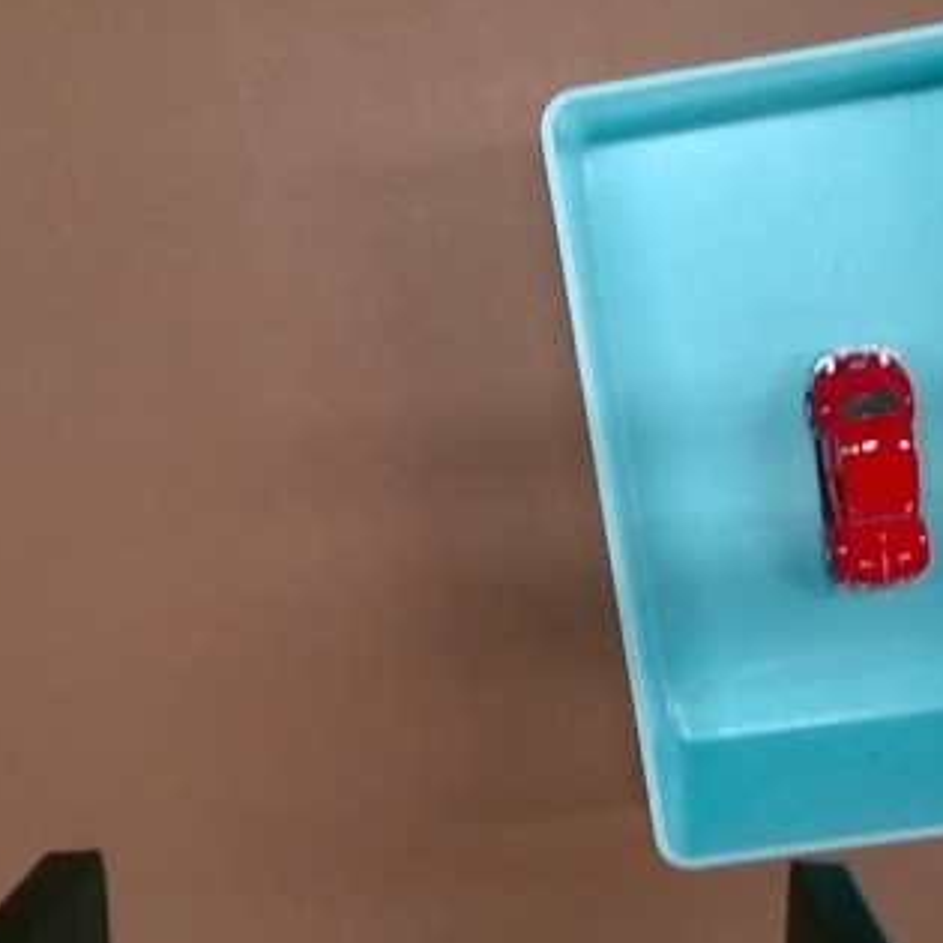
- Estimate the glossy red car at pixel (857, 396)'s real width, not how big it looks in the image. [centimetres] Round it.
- about 4 cm
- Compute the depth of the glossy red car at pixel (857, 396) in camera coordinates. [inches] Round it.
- about 20 in
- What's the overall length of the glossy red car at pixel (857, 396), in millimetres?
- about 107 mm
